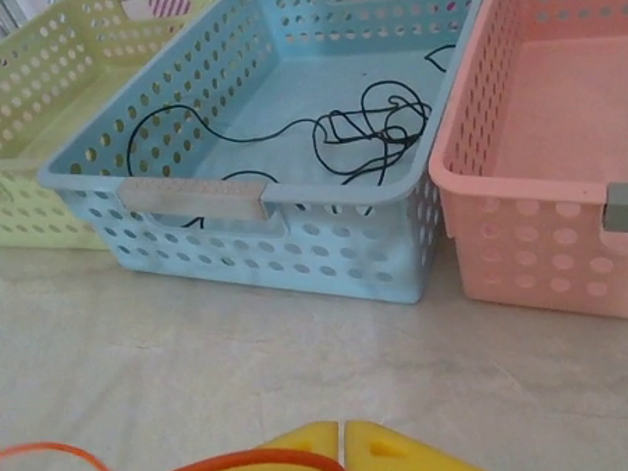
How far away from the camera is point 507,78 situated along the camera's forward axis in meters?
0.37

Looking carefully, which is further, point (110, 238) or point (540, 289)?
point (110, 238)

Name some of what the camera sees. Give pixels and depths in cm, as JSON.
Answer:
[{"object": "blue basket", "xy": [194, 195], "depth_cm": 24.5}]

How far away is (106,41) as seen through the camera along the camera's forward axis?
0.58 metres

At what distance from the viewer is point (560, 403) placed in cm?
21.9

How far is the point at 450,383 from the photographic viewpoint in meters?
0.24

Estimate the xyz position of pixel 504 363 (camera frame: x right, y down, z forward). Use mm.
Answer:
(85, 57, 239)

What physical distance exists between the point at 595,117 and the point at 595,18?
0.354 ft

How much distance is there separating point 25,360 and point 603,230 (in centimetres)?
30.8

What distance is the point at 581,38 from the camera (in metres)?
0.41

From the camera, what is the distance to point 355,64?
0.47 m

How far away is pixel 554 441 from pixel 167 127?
30.4cm

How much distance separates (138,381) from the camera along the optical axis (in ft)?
0.94

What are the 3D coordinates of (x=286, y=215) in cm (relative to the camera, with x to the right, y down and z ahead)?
(-1.2, -0.9, 24.7)

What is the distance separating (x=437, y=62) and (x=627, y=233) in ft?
0.94

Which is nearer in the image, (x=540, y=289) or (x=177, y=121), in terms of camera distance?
(x=540, y=289)

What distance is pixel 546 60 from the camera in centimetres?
40.3

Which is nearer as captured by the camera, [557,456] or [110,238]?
[557,456]
